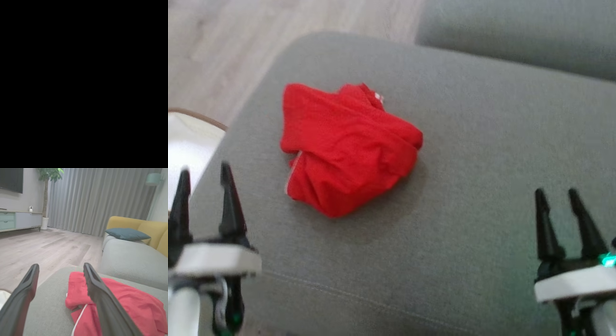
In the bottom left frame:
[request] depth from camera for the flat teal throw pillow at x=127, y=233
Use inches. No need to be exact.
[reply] 70 in
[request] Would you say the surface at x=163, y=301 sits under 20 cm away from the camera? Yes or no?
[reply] no
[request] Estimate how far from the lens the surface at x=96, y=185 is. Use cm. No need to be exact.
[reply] 355 cm
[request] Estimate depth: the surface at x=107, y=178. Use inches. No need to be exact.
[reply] 136 in
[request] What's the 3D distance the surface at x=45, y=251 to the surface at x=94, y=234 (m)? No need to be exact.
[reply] 2.49 m
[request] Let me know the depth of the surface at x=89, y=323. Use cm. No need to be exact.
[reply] 22 cm
